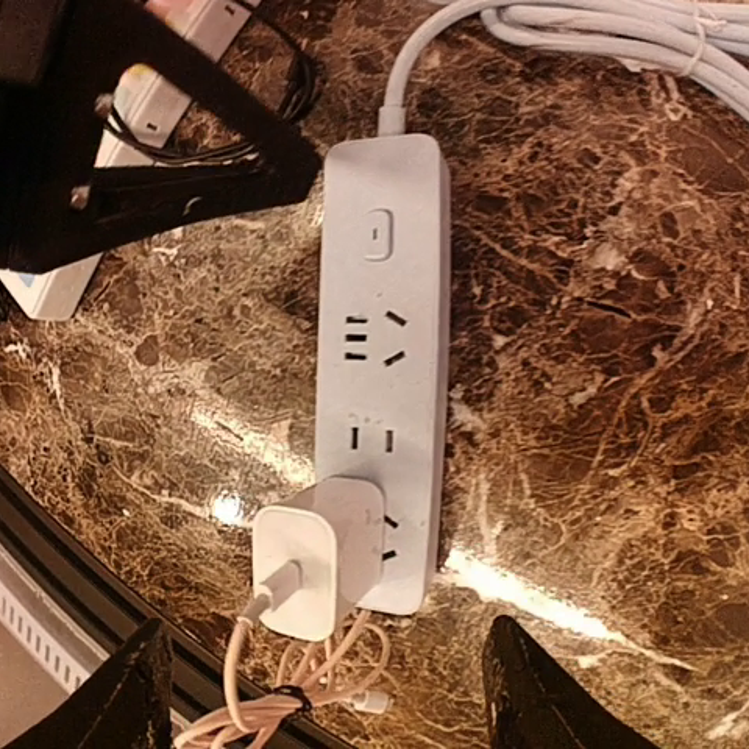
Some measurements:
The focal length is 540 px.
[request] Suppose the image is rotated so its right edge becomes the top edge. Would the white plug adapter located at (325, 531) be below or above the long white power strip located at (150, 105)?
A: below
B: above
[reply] B: above
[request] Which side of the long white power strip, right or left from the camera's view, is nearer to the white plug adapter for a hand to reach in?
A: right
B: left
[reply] A: right
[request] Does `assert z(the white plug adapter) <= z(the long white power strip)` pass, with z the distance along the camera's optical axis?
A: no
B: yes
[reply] B: yes
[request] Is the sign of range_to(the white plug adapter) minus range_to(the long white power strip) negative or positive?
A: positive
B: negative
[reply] B: negative
